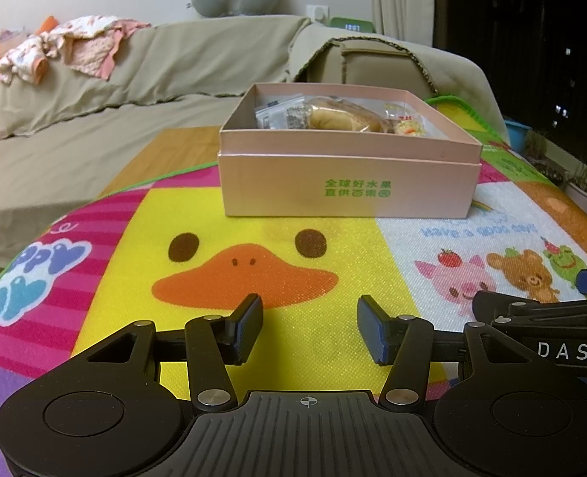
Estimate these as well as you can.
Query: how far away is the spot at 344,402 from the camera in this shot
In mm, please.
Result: 62
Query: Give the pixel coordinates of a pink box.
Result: 349,189
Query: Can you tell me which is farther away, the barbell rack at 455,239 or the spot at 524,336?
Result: Not found.
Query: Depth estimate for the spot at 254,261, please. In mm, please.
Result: 202
